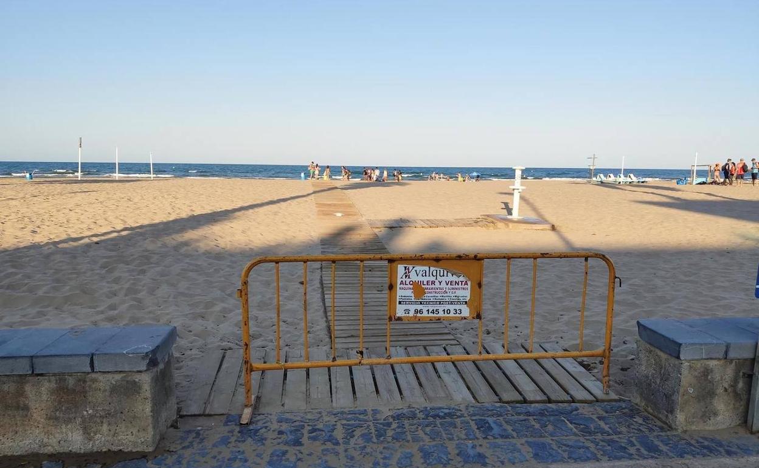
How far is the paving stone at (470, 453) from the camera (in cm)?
327.6
